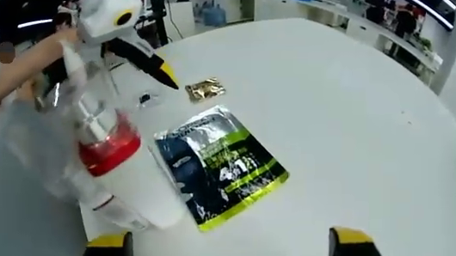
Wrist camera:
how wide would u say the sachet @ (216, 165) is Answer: Somewhere near 11.3 centimeters.
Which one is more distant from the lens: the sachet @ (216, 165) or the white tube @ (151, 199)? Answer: The sachet is further away.
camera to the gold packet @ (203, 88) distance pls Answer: It's about 31.9 centimeters away.
